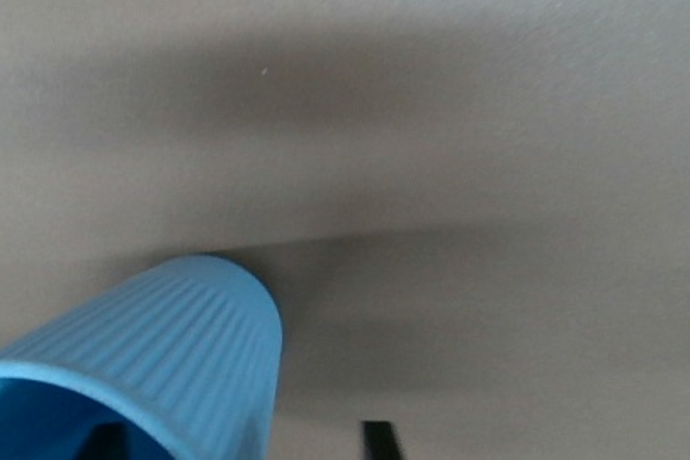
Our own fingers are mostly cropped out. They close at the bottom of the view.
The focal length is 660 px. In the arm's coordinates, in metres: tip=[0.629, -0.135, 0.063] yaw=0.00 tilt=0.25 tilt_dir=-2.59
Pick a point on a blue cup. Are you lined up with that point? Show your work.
Blue cup: at (170, 355)
Going straight down, the gripper lands at: (256, 422)
Offset right in the image ≈ -0.014 m
Offset up in the image ≈ 0.030 m
Image right, in the arm's axes = (cos(yaw), sin(yaw)) = (cos(0.00), sin(0.00)) = (1.000, 0.000)
Image up, in the arm's axes = (-sin(yaw), cos(yaw)) = (0.000, 1.000)
Move = offset right × image right + offset up × image up = -0.014 × (1.000, 0.000) + 0.030 × (0.000, 1.000) = (-0.014, 0.030) m
New position = tip + move = (0.629, -0.135) + (-0.014, 0.030) = (0.615, -0.105) m
Distance to move = √((-0.014)² + 0.030²) = 0.033 m
Lined up (within 0.02 m)? 0.033 ≥ 0.02, so no
